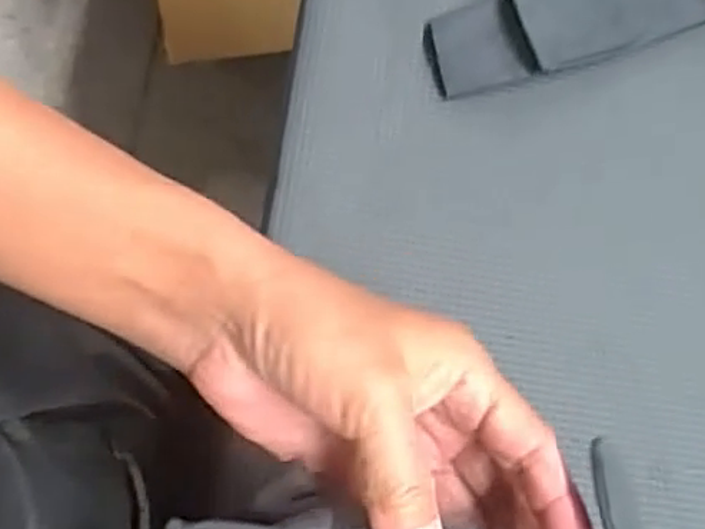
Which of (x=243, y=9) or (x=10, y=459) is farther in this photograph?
(x=243, y=9)

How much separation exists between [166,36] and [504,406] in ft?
2.851

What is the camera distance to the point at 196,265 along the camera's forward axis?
0.255 m

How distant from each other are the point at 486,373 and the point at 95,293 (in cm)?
12.3

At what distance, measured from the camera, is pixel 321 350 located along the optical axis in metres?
0.238

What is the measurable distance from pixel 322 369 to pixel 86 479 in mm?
163

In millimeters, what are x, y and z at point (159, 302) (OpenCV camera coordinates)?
(-58, 11, 261)

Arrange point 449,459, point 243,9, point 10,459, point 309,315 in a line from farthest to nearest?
point 243,9 > point 10,459 > point 449,459 > point 309,315

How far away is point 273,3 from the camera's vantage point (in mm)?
994

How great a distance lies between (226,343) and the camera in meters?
0.260

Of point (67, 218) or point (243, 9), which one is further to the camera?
point (243, 9)

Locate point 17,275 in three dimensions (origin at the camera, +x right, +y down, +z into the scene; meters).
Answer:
(-0.103, 0.003, 0.271)

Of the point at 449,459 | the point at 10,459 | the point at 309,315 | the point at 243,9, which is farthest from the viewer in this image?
the point at 243,9

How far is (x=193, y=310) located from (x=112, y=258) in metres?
0.029

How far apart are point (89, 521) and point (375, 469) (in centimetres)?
16.0

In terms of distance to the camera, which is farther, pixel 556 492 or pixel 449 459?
pixel 449 459

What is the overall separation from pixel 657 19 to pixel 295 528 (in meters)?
0.260

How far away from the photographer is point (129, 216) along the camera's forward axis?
25.7 cm

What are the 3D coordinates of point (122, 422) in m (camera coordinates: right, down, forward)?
(-0.102, 0.070, 0.392)

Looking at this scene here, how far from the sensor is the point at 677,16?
1.180 ft

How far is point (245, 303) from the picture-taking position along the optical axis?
252 millimetres

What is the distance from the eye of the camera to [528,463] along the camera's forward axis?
0.854 feet

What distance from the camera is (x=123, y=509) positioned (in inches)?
14.44
